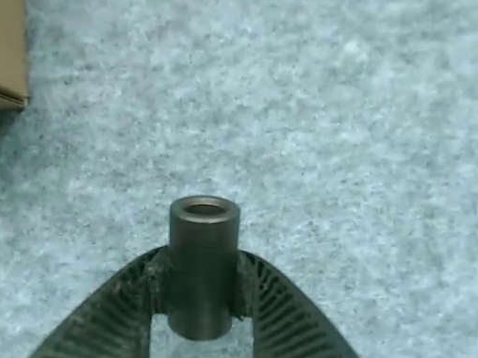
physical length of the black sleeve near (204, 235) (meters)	0.039
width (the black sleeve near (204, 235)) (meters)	0.017
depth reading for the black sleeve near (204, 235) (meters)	0.107
